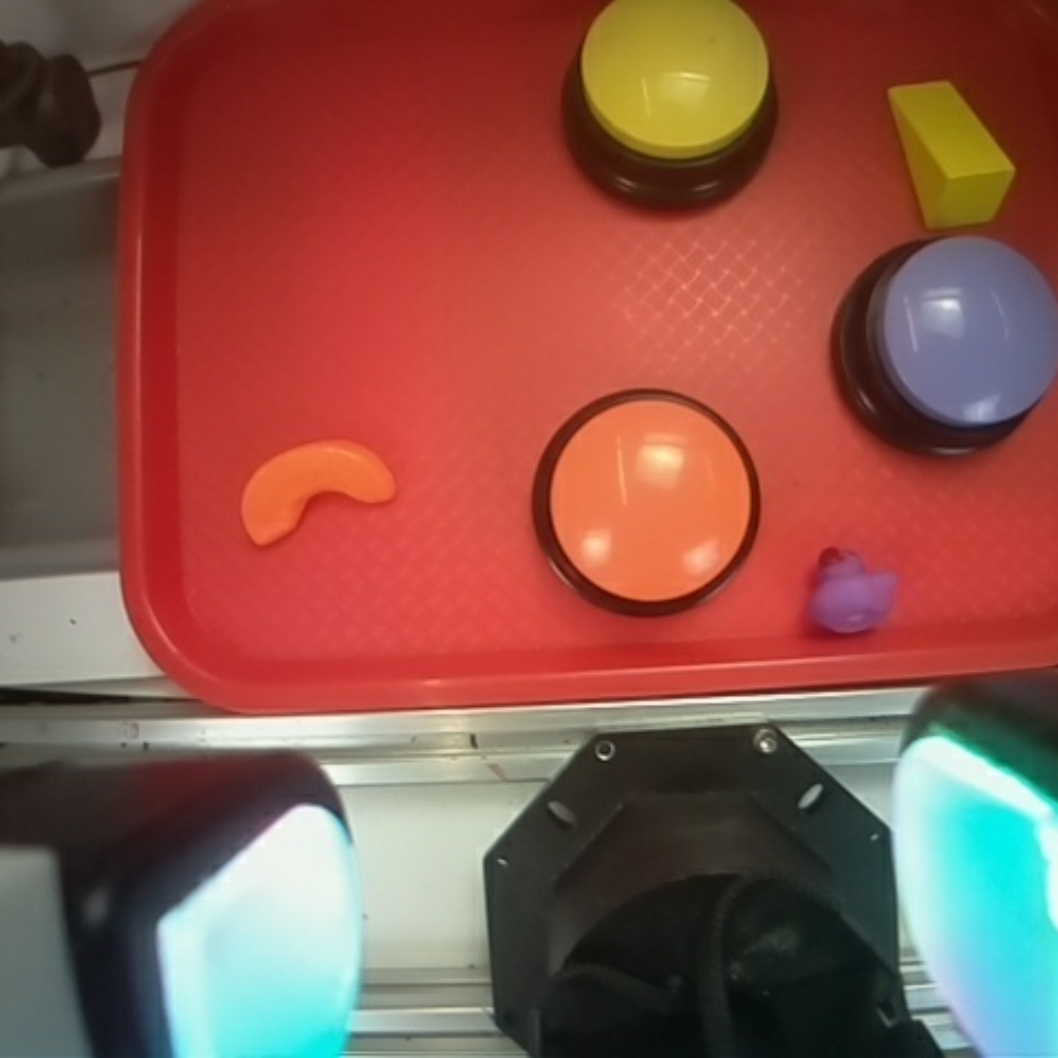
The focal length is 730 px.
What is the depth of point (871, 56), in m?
0.302
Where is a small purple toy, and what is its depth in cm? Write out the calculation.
Location: (849, 591)
Opposite edges: (842, 636), (862, 557)
Size in the image = √((862 - 842)² + (636 - 557)²) = 81 px
True size ≈ 3.2 cm
Distance = focal length · true size / size in the image = 730 · 3.2 / 81 = 28.8 cm
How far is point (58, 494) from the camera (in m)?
0.285
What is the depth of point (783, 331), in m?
0.296
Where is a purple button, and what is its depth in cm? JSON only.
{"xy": [968, 336], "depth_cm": 26.9}
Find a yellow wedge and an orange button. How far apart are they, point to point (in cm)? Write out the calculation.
Yellow wedge: pixel (951, 150), depth ≈ 28.1 cm
Orange button: pixel (646, 503), depth ≈ 25.9 cm
Gap across the image ≈ 18.8 cm
Depth gap = 28.1 - 25.9 = 2.2 cm
Straight-line distance = √(gap across the image² + depth gap²) = √(18.8² + 2.2²) = 18.9 cm
